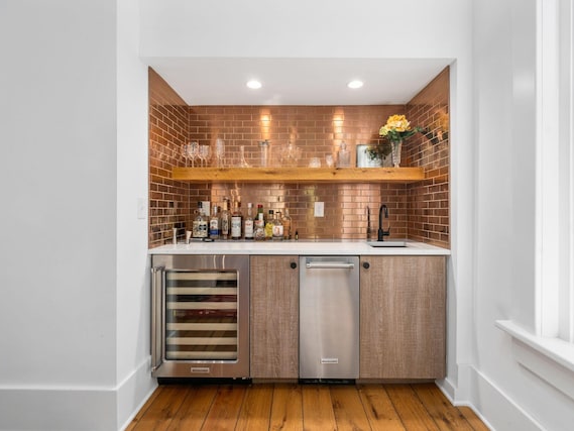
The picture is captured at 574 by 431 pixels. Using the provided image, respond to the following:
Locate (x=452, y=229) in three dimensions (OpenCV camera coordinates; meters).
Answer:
(1.01, 0.09, 2.20)

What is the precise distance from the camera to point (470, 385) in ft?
6.95

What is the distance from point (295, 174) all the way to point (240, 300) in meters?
0.96

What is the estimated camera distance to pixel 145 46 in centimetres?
219

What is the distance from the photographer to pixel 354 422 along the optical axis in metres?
1.95

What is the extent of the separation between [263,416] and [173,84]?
224 cm

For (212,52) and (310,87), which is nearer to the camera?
(212,52)

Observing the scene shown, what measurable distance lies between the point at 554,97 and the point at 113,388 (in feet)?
8.26

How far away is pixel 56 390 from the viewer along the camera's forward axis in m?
1.92

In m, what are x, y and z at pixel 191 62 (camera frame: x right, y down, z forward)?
(-0.59, -0.94, 2.26)

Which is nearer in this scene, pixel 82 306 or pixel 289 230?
pixel 82 306

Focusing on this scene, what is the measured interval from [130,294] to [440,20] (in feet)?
7.92

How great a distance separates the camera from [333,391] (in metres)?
2.30

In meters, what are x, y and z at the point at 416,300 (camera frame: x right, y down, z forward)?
(0.81, 0.53, 2.25)

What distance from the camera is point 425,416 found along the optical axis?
2.00 m

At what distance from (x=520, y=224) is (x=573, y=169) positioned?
320 mm

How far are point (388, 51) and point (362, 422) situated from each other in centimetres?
210

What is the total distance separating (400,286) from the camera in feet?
7.39

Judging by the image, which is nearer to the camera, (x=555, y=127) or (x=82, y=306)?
(x=555, y=127)

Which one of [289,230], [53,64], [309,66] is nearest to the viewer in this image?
[53,64]

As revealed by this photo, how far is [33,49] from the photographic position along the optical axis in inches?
75.4

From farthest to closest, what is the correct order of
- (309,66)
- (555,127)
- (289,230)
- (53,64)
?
(289,230), (309,66), (53,64), (555,127)

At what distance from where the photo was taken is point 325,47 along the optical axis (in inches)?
85.4
